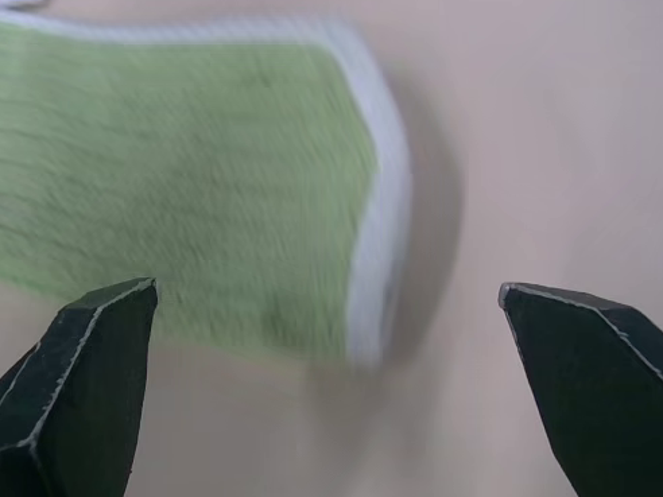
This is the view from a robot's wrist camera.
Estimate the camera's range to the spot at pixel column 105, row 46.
19.0 centimeters
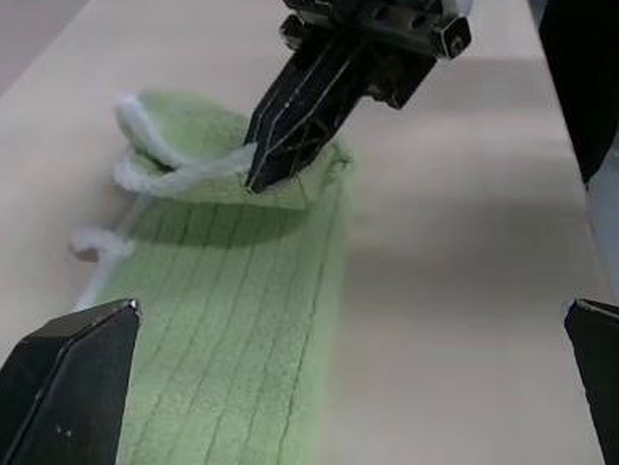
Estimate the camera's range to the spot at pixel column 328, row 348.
26.0 centimeters
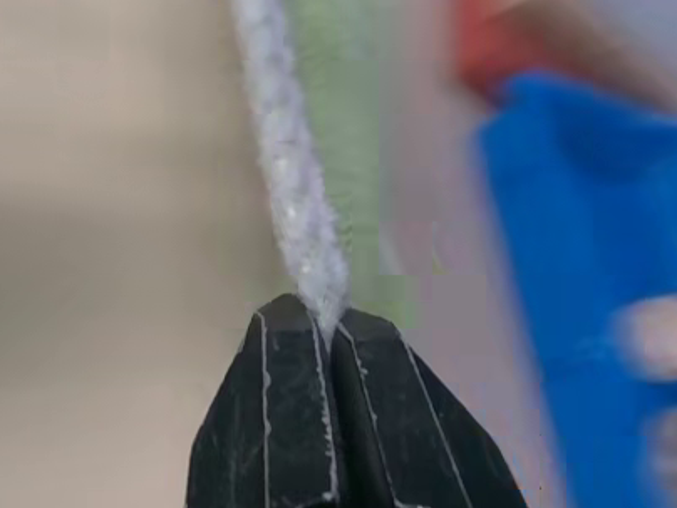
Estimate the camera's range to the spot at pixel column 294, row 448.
6.2 centimeters
